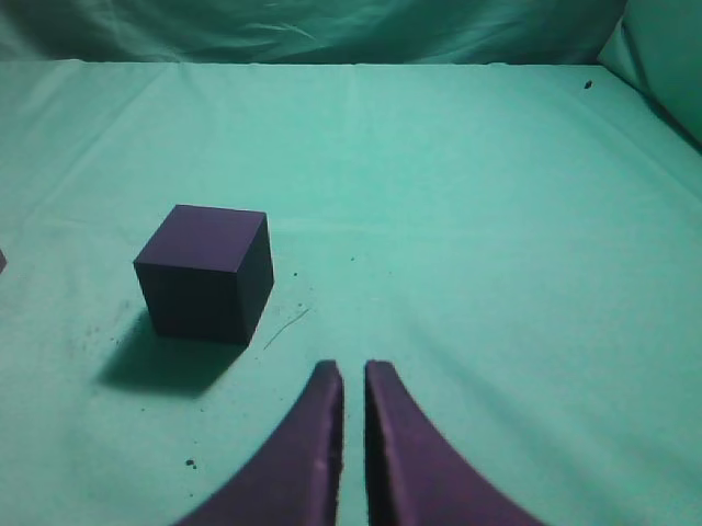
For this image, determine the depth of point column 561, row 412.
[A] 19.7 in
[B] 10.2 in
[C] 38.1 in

B

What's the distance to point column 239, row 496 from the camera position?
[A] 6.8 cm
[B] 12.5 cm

A

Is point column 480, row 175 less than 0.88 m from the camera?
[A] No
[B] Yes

B

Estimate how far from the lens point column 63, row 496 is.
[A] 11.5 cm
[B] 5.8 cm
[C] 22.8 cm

C

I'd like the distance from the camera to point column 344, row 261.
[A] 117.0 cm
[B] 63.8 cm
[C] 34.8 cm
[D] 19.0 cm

C

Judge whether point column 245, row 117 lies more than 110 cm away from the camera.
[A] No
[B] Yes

A

